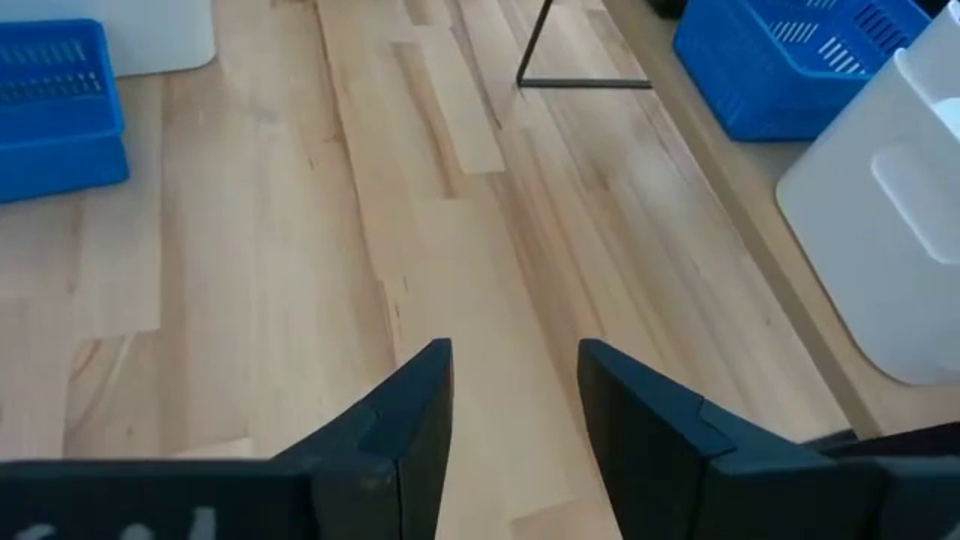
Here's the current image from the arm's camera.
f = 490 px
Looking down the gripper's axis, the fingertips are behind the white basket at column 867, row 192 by 11.1 cm.
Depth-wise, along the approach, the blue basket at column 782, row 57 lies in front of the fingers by 16.9 cm.
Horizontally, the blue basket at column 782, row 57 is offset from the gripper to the right.
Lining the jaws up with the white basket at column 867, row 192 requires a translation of 15.5 cm to the right and 1.6 cm up.
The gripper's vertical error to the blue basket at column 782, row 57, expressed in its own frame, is 7.2 cm up.
